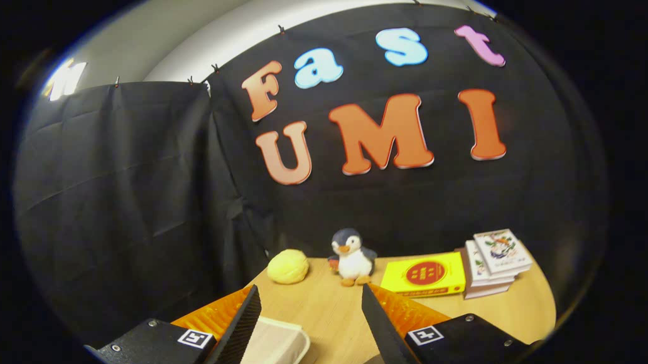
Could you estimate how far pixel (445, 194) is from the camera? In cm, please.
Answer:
approx. 68.6 centimeters
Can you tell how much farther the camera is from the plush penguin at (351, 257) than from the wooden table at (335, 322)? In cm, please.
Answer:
approx. 19.3 centimeters
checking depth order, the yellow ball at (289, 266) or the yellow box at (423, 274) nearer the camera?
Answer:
the yellow box
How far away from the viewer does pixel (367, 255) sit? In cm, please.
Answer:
approx. 64.1 centimeters
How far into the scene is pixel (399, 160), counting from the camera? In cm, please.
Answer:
approx. 74.4 centimeters
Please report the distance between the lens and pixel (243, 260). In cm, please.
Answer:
approx. 109.1 centimeters
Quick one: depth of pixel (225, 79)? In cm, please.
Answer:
approx. 105.1 centimeters
